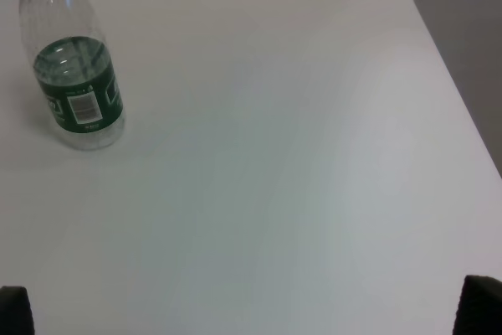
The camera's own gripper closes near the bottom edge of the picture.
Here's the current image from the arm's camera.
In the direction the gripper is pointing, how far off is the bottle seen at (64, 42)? Roughly 29.3 cm ahead of the tips.
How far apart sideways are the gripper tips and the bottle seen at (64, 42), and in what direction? From here, 12.7 cm left.
